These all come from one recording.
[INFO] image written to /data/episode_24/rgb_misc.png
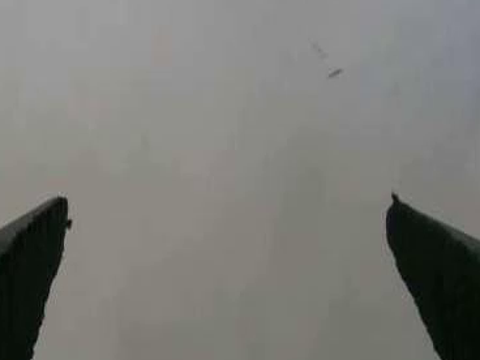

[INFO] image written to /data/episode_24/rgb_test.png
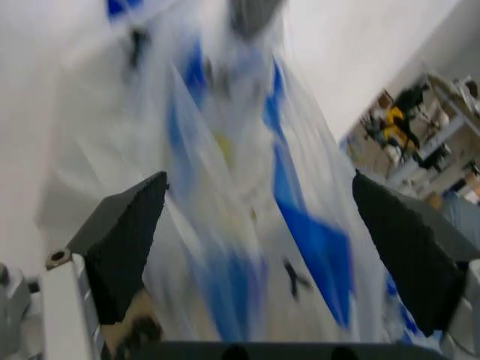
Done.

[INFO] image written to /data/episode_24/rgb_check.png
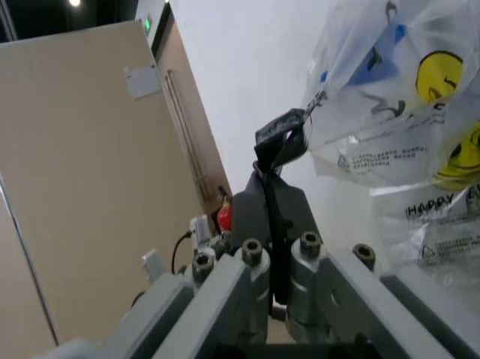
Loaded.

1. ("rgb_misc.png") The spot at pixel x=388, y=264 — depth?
Its depth is about 0.399 m.
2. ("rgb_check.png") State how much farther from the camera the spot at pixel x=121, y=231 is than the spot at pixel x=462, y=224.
1.493 m farther.
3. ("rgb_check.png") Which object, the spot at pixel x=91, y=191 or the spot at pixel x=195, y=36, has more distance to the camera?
The spot at pixel x=91, y=191 is farther.
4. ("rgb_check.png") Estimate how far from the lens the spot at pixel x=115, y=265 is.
About 1.868 m.
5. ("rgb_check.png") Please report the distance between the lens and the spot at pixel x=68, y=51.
Close to 1.863 m.
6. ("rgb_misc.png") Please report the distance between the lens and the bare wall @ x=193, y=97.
Approximately 0.356 m.
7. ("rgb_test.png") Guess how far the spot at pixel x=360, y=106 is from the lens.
It's roughly 0.615 m from the lens.
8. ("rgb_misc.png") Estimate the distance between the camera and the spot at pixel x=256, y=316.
0.393 m, roughly.
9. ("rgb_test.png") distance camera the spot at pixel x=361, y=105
Approximately 0.611 m.
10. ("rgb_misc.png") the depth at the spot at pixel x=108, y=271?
0.371 m.
